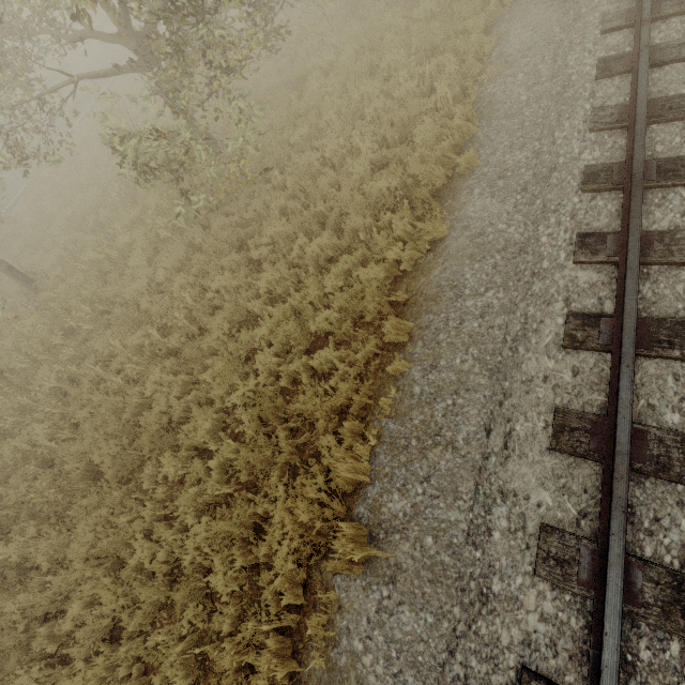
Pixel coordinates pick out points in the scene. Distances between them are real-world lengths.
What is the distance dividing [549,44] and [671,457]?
662cm

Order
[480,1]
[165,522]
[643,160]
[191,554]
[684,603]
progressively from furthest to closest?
[480,1]
[165,522]
[191,554]
[643,160]
[684,603]

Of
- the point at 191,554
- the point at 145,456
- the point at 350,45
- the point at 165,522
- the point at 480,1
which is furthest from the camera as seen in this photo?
the point at 350,45

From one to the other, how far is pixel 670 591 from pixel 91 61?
112 ft

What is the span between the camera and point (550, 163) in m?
4.57

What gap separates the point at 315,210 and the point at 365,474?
16.3ft

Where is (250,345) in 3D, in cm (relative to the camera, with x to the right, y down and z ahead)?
(-161, 5, 602)

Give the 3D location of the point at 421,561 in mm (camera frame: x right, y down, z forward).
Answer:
(761, 2117, 3312)

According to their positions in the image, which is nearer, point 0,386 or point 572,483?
point 572,483

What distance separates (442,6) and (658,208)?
7.68m

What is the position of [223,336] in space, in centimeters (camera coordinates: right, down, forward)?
(-205, -10, 587)

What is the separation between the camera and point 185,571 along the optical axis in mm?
4414

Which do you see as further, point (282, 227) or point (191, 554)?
point (282, 227)

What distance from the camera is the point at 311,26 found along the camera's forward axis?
8.34 m

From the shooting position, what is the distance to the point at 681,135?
3.96m

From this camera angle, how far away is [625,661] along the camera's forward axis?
8.00ft

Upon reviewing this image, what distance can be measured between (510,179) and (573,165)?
75 centimetres

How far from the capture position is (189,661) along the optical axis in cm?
421

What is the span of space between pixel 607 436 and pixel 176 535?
528 cm

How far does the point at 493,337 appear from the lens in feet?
13.0

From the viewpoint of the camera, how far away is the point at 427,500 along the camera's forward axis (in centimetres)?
351

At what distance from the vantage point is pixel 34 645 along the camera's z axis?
16.1 ft
